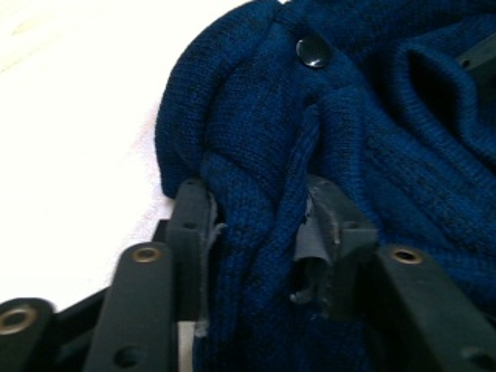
How wide is the dark snap button where the fingers would close on it? (Unit: cm) Number only.

1.1

From where this photo was taken, how far away is the dark snap button? (Unit: cm) Number only.

10.0

